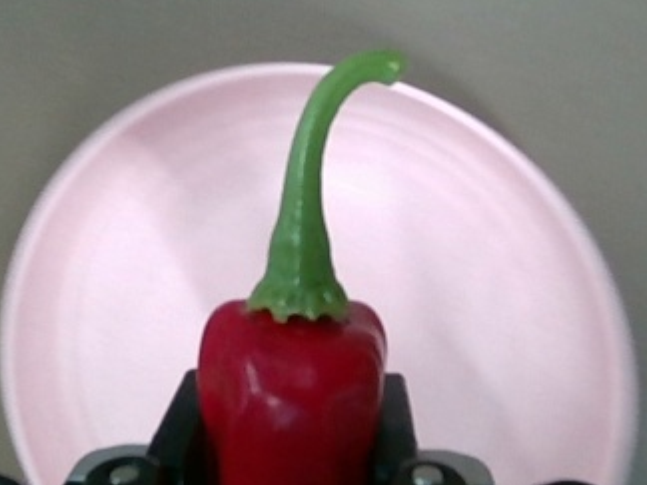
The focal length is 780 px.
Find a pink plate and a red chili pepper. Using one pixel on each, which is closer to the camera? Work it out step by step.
Pink plate: pixel (484, 276), depth ≈ 24.8 cm
Red chili pepper: pixel (288, 356), depth ≈ 12.6 cm
Depths: 12.6 < 24.8
Closer to the camera: red chili pepper
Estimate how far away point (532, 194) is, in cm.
23.3
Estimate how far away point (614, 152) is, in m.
0.245
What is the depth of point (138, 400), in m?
0.269
